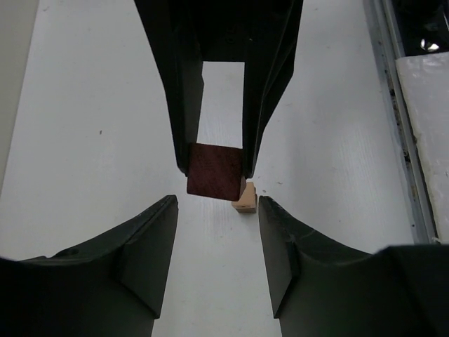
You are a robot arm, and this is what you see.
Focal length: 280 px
Does the brown block at x=215, y=177 have a width larger than 1 centimetre? Yes or no?
Answer: yes
